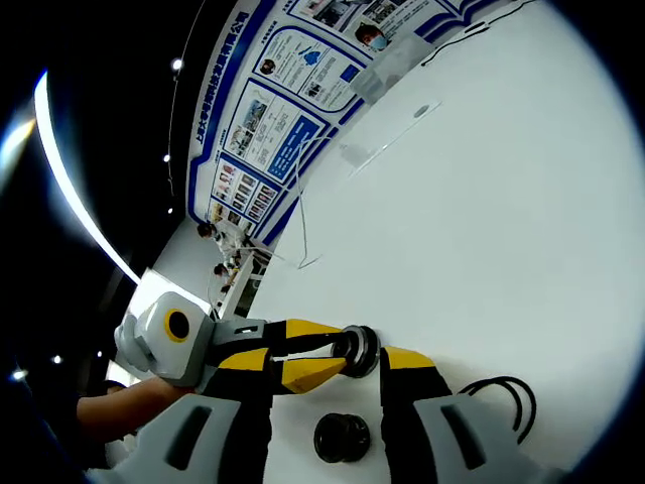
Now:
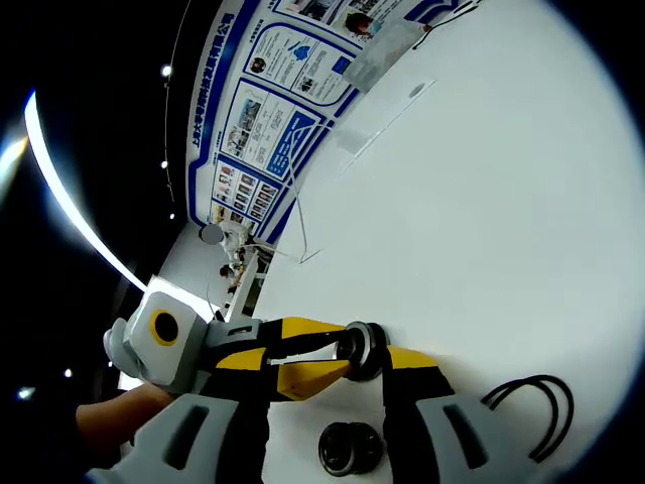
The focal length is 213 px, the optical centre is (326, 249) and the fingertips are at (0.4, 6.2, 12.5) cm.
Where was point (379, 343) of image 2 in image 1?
[371, 344]
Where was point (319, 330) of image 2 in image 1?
[320, 331]
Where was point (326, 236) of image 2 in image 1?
[325, 242]
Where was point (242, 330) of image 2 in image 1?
[247, 329]
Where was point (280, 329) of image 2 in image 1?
[284, 329]
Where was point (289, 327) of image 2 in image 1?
[292, 328]
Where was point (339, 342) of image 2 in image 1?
[336, 342]
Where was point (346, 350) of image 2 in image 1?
[342, 349]
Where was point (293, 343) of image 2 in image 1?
[294, 343]
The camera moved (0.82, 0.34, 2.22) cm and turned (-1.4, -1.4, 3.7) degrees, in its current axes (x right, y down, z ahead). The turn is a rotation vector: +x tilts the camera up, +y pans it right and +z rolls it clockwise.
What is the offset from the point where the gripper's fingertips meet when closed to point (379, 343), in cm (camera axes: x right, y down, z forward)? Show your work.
Match in image 1: (371, 344)
Lens distortion: small
With the camera's turn undone = (371, 344) rotated by (1.4, 1.4, -3.7) degrees = (382, 335)
Parallax in y = 335 - 343 = -8 px, too small to triangulate
Estimated depth ~ 12.3 cm
Right of the camera ~ 3.4 cm
Down from the camera ~ 6.0 cm
From the fingertips = (right, down, depth) - fingertips = (3.4, 6.0, 12.3) - (0.4, 6.2, 12.5) = (3.0, -0.2, -0.2) cm
Is that point where the fingertips would close? maybe
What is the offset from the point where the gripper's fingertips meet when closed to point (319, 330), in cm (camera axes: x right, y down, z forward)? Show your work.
Match in image 1: (320, 331)
Lens distortion: small
With the camera's turn undone = (320, 331) rotated by (1.4, 1.4, -3.7) degrees = (330, 325)
Parallax in x = 330 - 319 = 11 px
Pixels from centre = 330 - 326 = 4 px
Depth = (focal length * move right - pixels from centre * move ahead) / parallax = (213 * 0.82 - 4 * 2.22) / 11 = (174.66 - 8.88) / 11 = 165.78 / 11 = 15.1 cm
Right of the camera ~ -0.5 cm
Down from the camera ~ 6.0 cm
From the fingertips = (right, down, depth) - fingertips = (-0.5, 6.0, 15.1) - (0.4, 6.2, 12.5) = (-0.9, -0.2, 2.6) cm
Is that point where the fingertips would close? no
